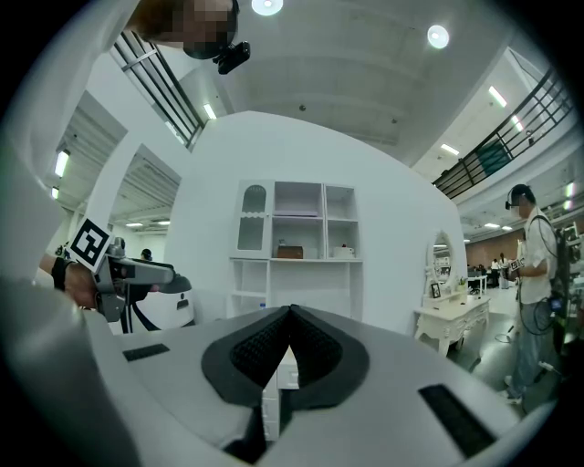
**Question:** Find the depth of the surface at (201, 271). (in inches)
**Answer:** I'd estimate 48.2 inches.

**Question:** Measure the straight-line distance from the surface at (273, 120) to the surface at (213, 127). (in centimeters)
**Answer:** Straight line: 118.1 centimeters.

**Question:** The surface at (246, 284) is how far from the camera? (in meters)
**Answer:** That's 1.134 meters.

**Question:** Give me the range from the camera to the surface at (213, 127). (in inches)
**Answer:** Somewhere near 78.1 inches.

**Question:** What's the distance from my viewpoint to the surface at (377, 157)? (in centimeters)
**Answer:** 156.8 centimeters.

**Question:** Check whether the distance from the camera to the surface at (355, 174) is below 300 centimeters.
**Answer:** yes

